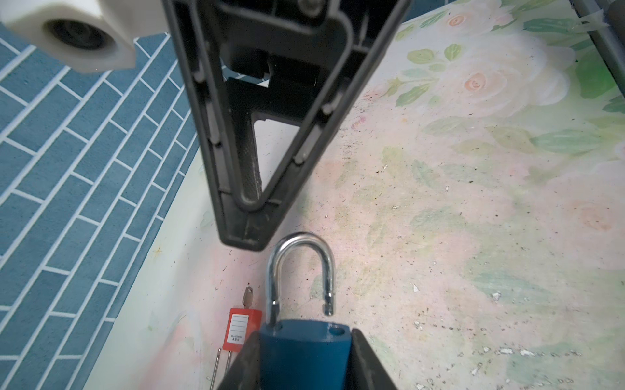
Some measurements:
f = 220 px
Q1. Give me the depth of the spot at pixel x=66, y=233.
A: 0.589 m
B: 0.396 m
A1. B

Q2. Give me the depth of the spot at pixel x=547, y=115.
A: 0.155 m
B: 0.237 m
C: 0.101 m
D: 0.363 m
A2. B

Q3. Give me the depth of the spot at pixel x=333, y=104.
A: 0.033 m
B: 0.063 m
A3. B

Q4. Give me the depth of the spot at pixel x=203, y=371.
A: 0.620 m
B: 0.291 m
A4. B

Q5. Give me the depth of the spot at pixel x=425, y=370.
A: 0.191 m
B: 0.360 m
C: 0.678 m
D: 1.277 m
A5. A

Q6. Give me the depth of the spot at pixel x=316, y=141.
A: 0.067 m
B: 0.030 m
A6. A

